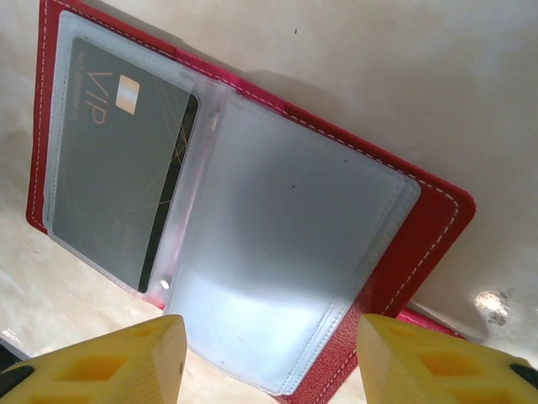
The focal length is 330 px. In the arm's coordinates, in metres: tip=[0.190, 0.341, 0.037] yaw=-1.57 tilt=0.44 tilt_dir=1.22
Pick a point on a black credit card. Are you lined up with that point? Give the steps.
Black credit card: pixel (129, 119)
Going straight down, the gripper lands at: (291, 300)
Gap right in the image ≈ -0.061 m
Gap up in the image ≈ 0.056 m
Image right, in the arm's axes = (cos(yaw), sin(yaw)) = (cos(-1.57), sin(-1.57)) = (0.001, -1.000)
Image up, in the arm's axes = (-sin(yaw), cos(yaw)) = (1.000, 0.001)
Move = gap right × image right + gap up × image up = -0.061 × (0.001, -1.000) + 0.056 × (1.000, 0.001) = (0.056, 0.061) m
New position = tip + move = (0.190, 0.341) + (0.056, 0.061) = (0.246, 0.402) m
Distance to move = √(0.056² + 0.061²) = 0.083 m
Lined up (within 0.02 m)? 0.083 ≥ 0.02, so no
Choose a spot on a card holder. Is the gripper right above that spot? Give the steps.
Card holder: pixel (296, 227)
Going straight down, the gripper lands at: (291, 300)
Gap right in the image ≈ 0.000 m
Gap up in the image ≈ 0.026 m
Image right, in the arm's axes = (cos(yaw), sin(yaw)) = (cos(-1.57), sin(-1.57)) = (0.001, -1.000)
Image up, in the arm's axes = (-sin(yaw), cos(yaw)) = (1.000, 0.001)
Move = gap right × image right + gap up × image up = 0.000 × (0.001, -1.000) + 0.026 × (1.000, 0.001) = (0.026, 0.000) m
New position = tip + move = (0.190, 0.341) + (0.026, 0.000) = (0.216, 0.341) m
Distance to move = √(0.026² + 0.000²) = 0.026 m
Lined up (within 0.02 m)? 0.026 ≥ 0.02, so no
